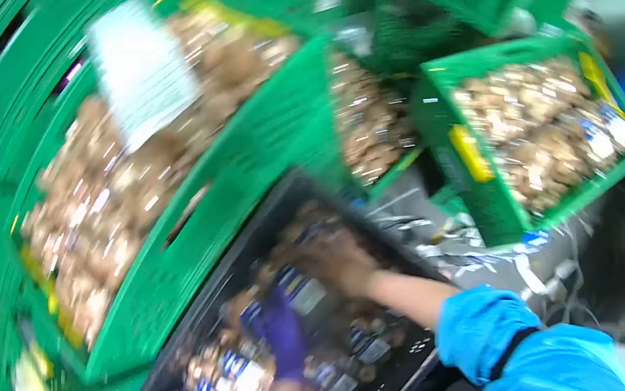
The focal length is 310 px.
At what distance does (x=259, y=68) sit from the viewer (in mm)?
387

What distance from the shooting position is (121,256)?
1.161 feet

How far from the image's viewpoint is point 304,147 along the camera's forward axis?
52.9cm

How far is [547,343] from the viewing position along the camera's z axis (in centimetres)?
19.2

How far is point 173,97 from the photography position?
377 millimetres

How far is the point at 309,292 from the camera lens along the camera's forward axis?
548mm

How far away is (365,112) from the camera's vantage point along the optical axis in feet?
3.315

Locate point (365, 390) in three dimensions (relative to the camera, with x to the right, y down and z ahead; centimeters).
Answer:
(10.8, 40.5, 55.6)

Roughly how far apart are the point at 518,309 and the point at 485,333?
2.19 inches

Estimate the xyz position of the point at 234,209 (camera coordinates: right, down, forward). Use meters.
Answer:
(-0.119, 0.020, 0.468)

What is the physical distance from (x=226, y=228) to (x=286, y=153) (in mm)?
151

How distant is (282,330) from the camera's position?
1.717 ft

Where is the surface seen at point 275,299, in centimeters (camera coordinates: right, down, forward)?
(-7.0, 18.9, 54.9)

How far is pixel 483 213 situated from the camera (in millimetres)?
575
